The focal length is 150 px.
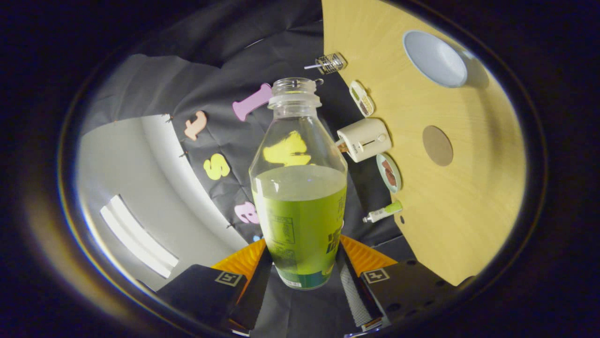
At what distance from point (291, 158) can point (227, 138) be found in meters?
1.00

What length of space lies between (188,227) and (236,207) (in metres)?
0.79

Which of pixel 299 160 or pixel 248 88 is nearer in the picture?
pixel 299 160

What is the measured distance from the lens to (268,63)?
0.62 metres

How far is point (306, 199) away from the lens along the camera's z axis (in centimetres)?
7.5

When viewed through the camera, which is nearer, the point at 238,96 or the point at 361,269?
the point at 361,269

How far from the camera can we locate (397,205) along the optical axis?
709 mm

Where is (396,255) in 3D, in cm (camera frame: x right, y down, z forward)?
(66.5, 68.3, 76.3)

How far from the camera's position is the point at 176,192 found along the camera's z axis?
47.86 inches

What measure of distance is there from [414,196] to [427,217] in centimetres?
13.8

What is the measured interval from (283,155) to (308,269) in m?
0.10

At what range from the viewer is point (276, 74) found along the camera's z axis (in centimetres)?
65.7

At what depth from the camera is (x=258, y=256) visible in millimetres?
93

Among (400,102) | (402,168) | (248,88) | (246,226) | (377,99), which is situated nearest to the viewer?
(400,102)

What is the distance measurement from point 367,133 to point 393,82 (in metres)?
0.27

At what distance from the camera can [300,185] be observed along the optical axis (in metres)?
0.07

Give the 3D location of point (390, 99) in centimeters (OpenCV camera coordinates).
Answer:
(28.3, -27.4, 37.9)

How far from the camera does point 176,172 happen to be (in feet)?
3.69

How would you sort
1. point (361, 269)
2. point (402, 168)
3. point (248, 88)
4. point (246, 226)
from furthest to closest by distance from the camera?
point (246, 226) > point (248, 88) > point (402, 168) > point (361, 269)

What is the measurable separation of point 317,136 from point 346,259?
9.7cm

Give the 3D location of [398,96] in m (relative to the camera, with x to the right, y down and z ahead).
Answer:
(0.276, -0.254, 0.322)

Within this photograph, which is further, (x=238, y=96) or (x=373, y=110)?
(x=238, y=96)

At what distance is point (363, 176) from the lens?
2.717 feet
